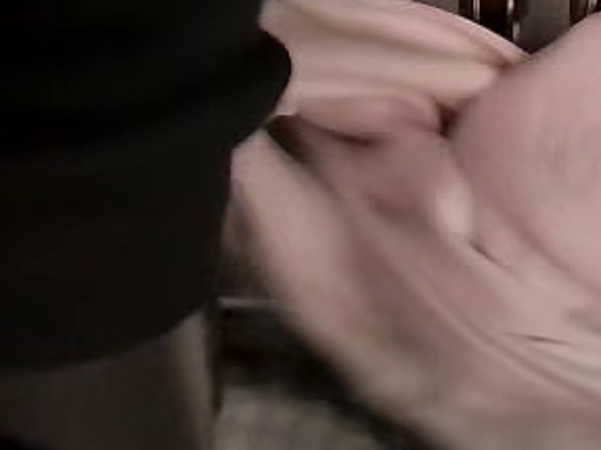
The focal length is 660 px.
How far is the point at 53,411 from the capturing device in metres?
0.090

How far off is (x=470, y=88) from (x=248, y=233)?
5.0 cm

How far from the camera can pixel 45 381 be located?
0.087m

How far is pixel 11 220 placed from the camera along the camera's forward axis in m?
0.070

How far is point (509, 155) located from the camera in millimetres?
113

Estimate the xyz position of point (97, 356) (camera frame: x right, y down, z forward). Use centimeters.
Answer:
(-2.4, 1.6, 8.5)

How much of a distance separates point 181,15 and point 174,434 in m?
0.062

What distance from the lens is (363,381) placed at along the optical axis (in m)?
0.128

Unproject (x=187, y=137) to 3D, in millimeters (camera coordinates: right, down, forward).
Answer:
(-11, -9, 68)

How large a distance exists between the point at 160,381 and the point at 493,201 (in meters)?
0.064

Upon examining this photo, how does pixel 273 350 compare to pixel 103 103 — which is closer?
pixel 103 103

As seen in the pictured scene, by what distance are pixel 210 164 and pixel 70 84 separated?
16mm

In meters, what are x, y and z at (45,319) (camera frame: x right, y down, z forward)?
(-0.028, 0.011, 0.079)

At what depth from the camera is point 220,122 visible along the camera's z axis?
7.0 cm

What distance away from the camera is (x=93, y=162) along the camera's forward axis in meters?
0.065

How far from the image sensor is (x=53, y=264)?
7.4cm

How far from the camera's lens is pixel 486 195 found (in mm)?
116
